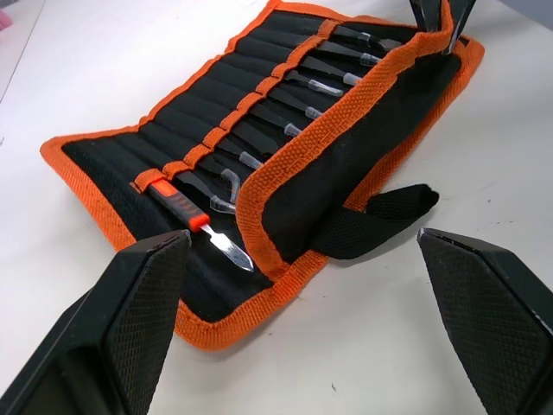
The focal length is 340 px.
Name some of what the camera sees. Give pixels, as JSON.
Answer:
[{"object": "tool roll", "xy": [259, 165]}]

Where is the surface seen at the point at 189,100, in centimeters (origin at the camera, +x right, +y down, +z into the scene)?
(-5.5, -6.7, 21.4)

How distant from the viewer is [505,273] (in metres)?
0.068

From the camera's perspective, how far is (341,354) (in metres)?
0.113

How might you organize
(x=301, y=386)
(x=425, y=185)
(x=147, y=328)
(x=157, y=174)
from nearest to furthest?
1. (x=147, y=328)
2. (x=301, y=386)
3. (x=425, y=185)
4. (x=157, y=174)

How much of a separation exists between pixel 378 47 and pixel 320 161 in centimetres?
10.3

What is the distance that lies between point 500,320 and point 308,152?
0.074 metres

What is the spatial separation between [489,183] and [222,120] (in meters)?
0.134

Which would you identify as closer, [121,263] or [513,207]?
[121,263]

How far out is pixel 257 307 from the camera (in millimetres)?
127

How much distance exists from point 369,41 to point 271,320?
0.159m

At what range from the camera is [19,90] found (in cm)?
32.7

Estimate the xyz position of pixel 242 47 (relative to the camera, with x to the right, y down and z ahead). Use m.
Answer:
(-0.024, -0.111, 0.235)

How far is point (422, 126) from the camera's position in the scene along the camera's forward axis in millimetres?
161

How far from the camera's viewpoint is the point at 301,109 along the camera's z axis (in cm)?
18.1

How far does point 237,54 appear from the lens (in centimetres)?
23.3

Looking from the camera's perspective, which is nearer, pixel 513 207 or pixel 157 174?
pixel 513 207

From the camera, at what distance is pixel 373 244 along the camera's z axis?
130mm
